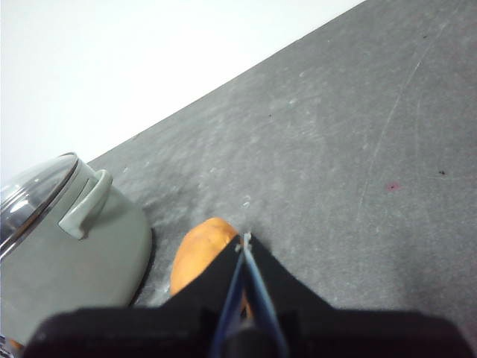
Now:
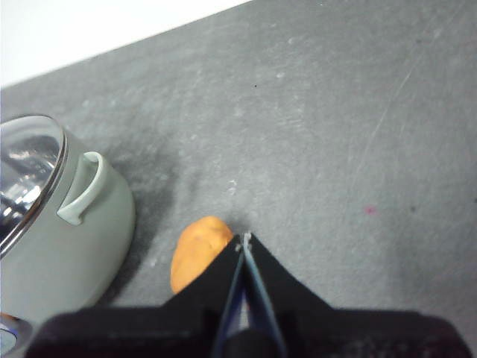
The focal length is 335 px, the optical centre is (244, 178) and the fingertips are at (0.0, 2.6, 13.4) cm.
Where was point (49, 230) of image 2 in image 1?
[49, 241]
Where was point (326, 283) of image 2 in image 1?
[349, 269]
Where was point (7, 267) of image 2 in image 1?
[6, 275]
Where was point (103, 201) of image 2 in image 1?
[112, 221]
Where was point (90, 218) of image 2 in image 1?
[96, 234]
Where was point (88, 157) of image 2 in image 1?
[95, 176]
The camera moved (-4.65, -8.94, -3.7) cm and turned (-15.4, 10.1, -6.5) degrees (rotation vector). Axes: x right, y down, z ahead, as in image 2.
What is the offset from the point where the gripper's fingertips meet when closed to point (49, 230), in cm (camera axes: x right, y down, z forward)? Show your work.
Match in image 1: (49, 241)
Lens distortion: small
Corrected for the turn = (49, 241) rotated by (15.4, -10.1, 6.5) degrees = (-40, 123)
Parallax in y = 123 − 230 = -107 px
Pixels from centre = 123 − 178 = -55 px
Depth = (focal length × move down − pixels from centre × move ahead) ÷ parallax = (335 × (-8.94) − (-55) × (-3.7)) ÷ (-107) = (-2994.9 − 203.5) ÷ (-107) = -3198.4 ÷ (-107) = 29.9 cm
Right of the camera ≈ -17.3 cm
Down from the camera ≈ 4.7 cm
From the fingertips = (right, down, depth) − fingertips = (-17.3, 4.7, 29.9) − (0.0, 2.6, 13.4) = (-17.3, 2.1, 16.5) cm
Would the fingertips close on that exact spot? no
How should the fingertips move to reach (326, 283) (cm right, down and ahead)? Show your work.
Match in image 1: (349, 269)
Lens distortion: small
Corrected for the turn = (349, 269) rotated by (15.4, -10.1, 6.5) degrees = (279, 182)
Parallax in y = 182 − 283 = -101 px
Pixels from centre = 182 − 178 = 4 px
Depth = (focal length × move down − pixels from centre × move ahead) ÷ parallax = (335 × (-8.94) − 4 × (-3.7)) ÷ (-101) = (-2994.9 − (-14.8)) ÷ (-101) = -2980.1 ÷ (-101) = 29.5 cm
Right of the camera = (x − centre x) × depth ÷ focal length = (326 − 244) × 29.5 ÷ 335 = 7.2 cm
Down from the camera = (y − centre y) × depth ÷ focal length = (283 − 178) × 29.5 ÷ 335 = 9.2 cm
From the fingertips = (right, down, depth) − fingertips = (7.2, 9.2, 29.5) − (0.0, 2.6, 13.4) = (7.2, 6.6, 16.1) cm
Would the fingertips close on that exact spot? no
